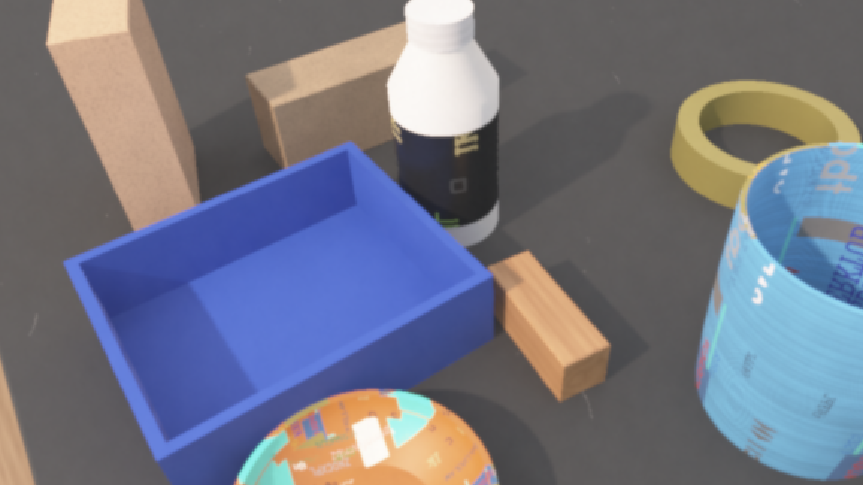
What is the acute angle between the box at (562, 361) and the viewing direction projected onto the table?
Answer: 23 degrees.
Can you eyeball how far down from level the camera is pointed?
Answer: 44 degrees.
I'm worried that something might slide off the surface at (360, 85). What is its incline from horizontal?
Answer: 89 degrees.
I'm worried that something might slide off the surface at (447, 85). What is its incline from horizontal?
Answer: 61 degrees.
